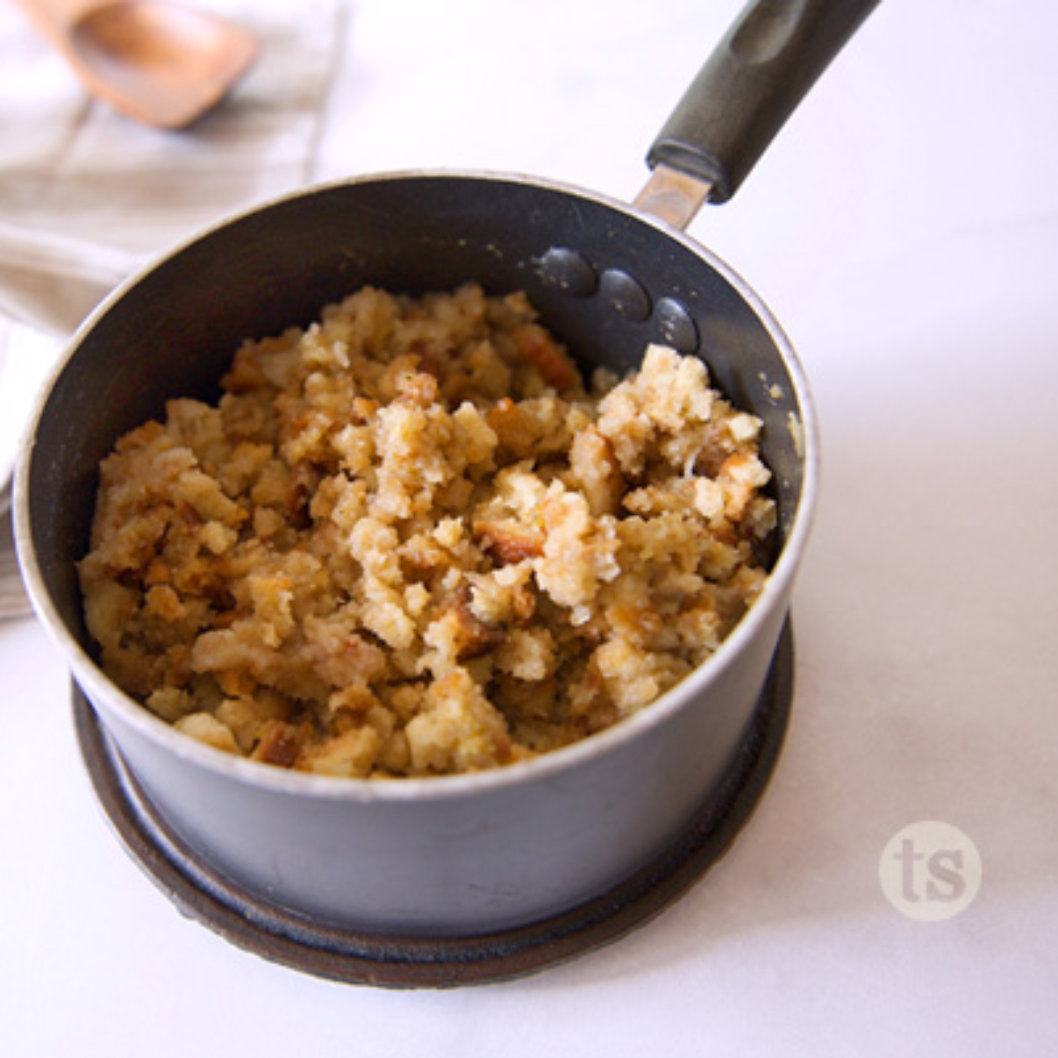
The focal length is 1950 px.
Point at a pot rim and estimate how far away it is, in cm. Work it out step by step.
Location: (480, 777)
Edge pixels: (46, 619), (819, 461)
Apparent size = √((819 − 46)² + (619 − 461)²) = 789 px
True size ≈ 15.6 cm
Depth = focal length × true size ÷ apparent size = 1950 × 15.6 ÷ 789 = 38.6 cm
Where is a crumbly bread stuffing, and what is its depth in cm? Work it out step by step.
Location: (422, 543)
Edge pixels: (85, 585), (769, 501)
Apparent size = √((769 − 85)² + (585 − 501)²) = 689 px
True size ≈ 16.4 cm
Depth = focal length × true size ÷ apparent size = 1950 × 16.4 ÷ 689 = 46.4 cm
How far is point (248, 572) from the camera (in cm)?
46.8
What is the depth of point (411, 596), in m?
0.448
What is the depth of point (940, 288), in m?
0.567
